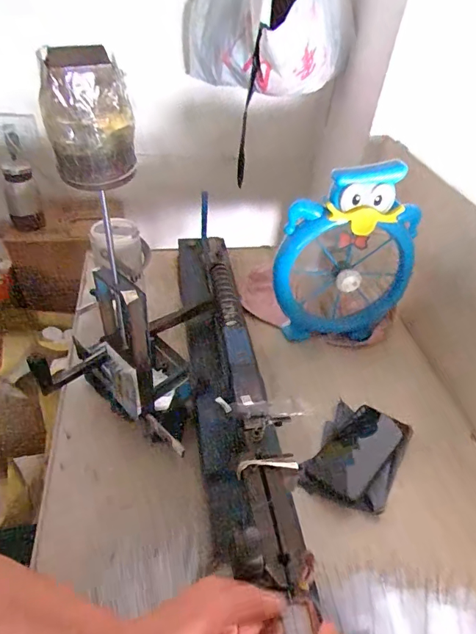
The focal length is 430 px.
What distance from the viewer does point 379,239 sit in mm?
694

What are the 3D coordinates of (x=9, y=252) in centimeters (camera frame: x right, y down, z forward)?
(-63.3, -18.0, 118.4)

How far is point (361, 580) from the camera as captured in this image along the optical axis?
1.297 ft

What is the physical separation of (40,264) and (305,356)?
82.0 centimetres

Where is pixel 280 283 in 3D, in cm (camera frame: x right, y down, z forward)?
(7.1, -5.5, 70.8)

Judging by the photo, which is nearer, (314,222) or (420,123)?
(314,222)

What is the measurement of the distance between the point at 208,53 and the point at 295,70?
0.603 ft

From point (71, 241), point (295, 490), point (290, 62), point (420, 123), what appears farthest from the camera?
point (71, 241)

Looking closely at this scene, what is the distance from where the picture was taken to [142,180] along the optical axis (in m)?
1.23

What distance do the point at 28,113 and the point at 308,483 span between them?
111.5cm

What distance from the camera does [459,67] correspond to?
0.93m

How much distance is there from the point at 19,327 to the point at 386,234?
0.95 metres

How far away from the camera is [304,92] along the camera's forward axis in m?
0.99

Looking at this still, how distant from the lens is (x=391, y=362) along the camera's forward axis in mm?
728

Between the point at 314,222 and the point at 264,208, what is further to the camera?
the point at 264,208

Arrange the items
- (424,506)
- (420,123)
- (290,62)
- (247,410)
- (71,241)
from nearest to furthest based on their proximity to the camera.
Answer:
(247,410) → (424,506) → (290,62) → (420,123) → (71,241)

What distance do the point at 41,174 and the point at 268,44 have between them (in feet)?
2.35

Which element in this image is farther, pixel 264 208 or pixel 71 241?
pixel 264 208

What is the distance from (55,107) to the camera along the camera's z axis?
284mm

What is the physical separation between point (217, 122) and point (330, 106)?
0.948 feet

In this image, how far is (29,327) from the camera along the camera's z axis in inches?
45.05

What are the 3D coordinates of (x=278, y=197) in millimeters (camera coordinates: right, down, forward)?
(125, -376, 1342)

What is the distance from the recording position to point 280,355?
0.76 meters
